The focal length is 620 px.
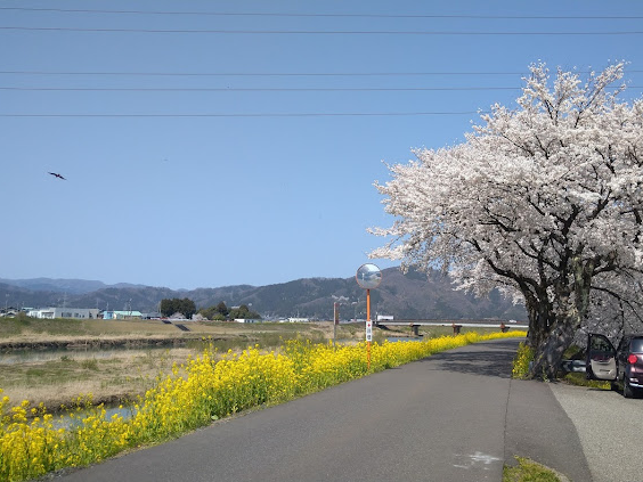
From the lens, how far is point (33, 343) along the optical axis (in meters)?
53.3

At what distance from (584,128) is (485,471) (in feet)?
44.8

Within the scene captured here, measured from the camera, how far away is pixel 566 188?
59.3 ft

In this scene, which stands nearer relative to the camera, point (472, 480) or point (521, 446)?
point (472, 480)

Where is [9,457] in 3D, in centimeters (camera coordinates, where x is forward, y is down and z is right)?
(713, 239, -343)

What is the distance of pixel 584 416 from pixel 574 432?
2088mm

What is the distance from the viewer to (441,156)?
27655 mm

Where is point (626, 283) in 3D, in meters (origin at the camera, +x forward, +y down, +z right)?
(20.55, 1.43, 10.32)

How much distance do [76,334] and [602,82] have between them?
199 ft

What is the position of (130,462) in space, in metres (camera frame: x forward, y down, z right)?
(7.52, 2.61, -2.24)

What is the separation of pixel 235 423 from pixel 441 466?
3915mm

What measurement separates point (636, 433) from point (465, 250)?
13590 mm

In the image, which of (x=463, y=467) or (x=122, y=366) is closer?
(x=463, y=467)

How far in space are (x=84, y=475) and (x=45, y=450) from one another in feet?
3.09

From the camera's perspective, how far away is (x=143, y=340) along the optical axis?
213 ft

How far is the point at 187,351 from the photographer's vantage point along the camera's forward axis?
42.4 metres

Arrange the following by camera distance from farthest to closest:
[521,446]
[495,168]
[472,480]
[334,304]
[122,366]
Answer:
1. [122,366]
2. [334,304]
3. [495,168]
4. [521,446]
5. [472,480]

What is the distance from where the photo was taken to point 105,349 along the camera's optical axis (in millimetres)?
51913

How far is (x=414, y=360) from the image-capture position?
85.2 ft

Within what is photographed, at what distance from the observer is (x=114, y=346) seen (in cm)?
5564

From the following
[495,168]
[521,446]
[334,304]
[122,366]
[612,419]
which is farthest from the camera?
[122,366]

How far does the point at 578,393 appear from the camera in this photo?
15.7 meters

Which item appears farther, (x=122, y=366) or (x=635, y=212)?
(x=122, y=366)
